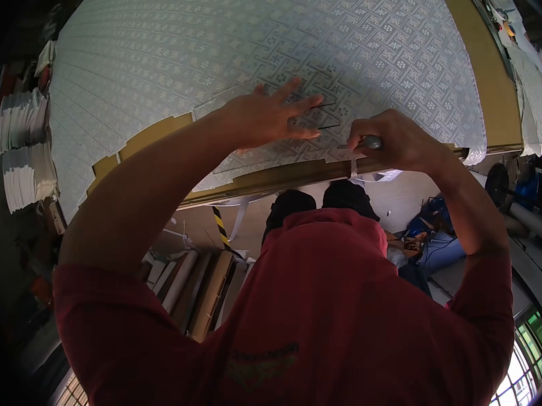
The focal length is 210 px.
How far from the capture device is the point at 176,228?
1.641 m

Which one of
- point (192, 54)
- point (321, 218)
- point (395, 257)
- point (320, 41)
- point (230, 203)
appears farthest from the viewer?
point (395, 257)

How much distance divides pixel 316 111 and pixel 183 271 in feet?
5.039

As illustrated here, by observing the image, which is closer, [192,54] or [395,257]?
[192,54]

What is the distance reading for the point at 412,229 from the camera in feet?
3.927

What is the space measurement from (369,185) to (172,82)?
1189 mm

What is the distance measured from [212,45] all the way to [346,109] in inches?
11.71

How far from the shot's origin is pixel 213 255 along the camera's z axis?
61.68 inches

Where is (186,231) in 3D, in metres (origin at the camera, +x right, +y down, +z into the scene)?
(-0.715, 0.242, 1.638)

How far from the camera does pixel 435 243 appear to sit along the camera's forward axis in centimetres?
100.2

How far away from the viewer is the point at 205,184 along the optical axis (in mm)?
417

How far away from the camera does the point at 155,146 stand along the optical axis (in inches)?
6.39

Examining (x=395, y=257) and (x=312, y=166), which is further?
(x=395, y=257)

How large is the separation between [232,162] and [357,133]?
0.778 feet

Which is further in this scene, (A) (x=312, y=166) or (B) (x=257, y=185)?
(B) (x=257, y=185)

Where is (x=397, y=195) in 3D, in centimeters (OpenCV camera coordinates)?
(83.6, -4.7, 119.9)

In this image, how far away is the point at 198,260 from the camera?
1.556 metres

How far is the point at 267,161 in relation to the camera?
37.8 cm

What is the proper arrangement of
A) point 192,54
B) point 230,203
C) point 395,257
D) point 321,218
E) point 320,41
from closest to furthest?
1. point 320,41
2. point 192,54
3. point 321,218
4. point 230,203
5. point 395,257

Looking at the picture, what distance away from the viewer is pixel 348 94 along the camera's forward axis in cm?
30.9

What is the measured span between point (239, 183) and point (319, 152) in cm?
16.5

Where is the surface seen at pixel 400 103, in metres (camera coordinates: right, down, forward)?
(0.233, -0.181, 0.291)

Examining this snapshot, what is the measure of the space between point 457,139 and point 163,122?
2.059 ft
